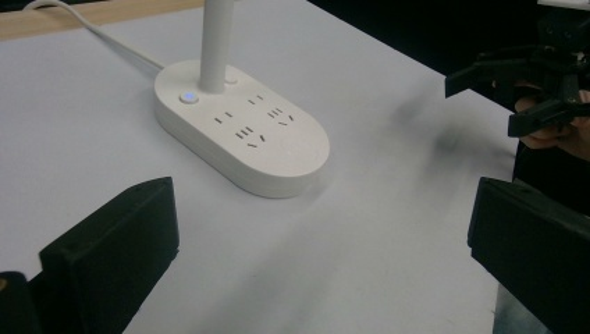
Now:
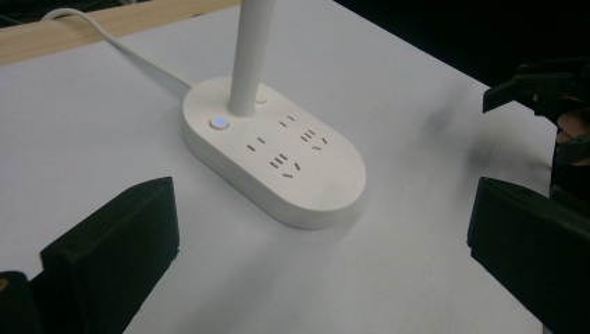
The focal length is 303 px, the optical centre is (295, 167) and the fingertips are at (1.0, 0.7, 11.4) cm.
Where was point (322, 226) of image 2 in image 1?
[287, 195]
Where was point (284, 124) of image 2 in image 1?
[252, 102]
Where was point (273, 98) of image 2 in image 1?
[243, 79]
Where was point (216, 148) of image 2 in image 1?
[184, 119]
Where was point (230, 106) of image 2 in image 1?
[200, 84]
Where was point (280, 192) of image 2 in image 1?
[244, 160]
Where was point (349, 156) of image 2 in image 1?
[314, 132]
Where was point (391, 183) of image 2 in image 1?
[358, 162]
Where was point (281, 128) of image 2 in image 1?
[249, 105]
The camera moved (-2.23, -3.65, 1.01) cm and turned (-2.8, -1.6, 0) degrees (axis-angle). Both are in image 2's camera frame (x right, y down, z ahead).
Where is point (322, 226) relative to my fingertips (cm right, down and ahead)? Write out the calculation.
In image 1: (287, 195)
Lens distortion: small
Without the rotation = (287, 195) rotated by (2.8, 1.6, 0) degrees = (295, 180)
Disparity in y = 180 - 226 = -46 px
Pixels from centre = 180 - 167 = 13 px
Depth = (focal length * move down - pixels from centre * move ahead) / disparity = (303 * (-3.65) - 13 * 1.01) / (-46) = (-1105.95 - 13.13) / (-46) = -1119.08 / (-46) = 24.3 cm
Right of the camera = (x - centre x) * depth / focal length = (322 - 295) * 24.3 / 303 = 2.2 cm
Down from the camera = (y - centre y) * depth / focal length = (226 - 167) * 24.3 / 303 = 4.7 cm
Offset = (right, down, depth) - fingertips = (2.2, 4.7, 24.3) - (1.0, 0.7, 11.4) = (1.2, 4.0, 12.9) cm
If I closed now, would that point be between the fingertips? no
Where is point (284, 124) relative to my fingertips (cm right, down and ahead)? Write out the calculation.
In image 1: (252, 102)
Lens distortion: small
Without the rotation = (252, 102) rotated by (2.8, 1.6, 0) degrees = (260, 87)
Disparity in y = 87 - 124 = -37 px
Pixels from centre = 87 - 167 = -80 px
Depth = (focal length * move down - pixels from centre * move ahead) / disparity = (303 * (-3.65) - (-80) * 1.01) / (-37) = (-1105.95 - (-80.8)) / (-37) = -1025.15 / (-37) = 27.7 cm
Right of the camera = (x - centre x) * depth / focal length = (284 - 295) * 27.7 / 303 = -1.0 cm
Down from the camera = (y - centre y) * depth / focal length = (124 - 167) * 27.7 / 303 = -3.9 cm
Offset = (right, down, depth) - fingertips = (-1.0, -3.9, 27.7) - (1.0, 0.7, 11.4) = (-2.0, -4.6, 16.3) cm
If I closed now, would that point be between the fingertips? no
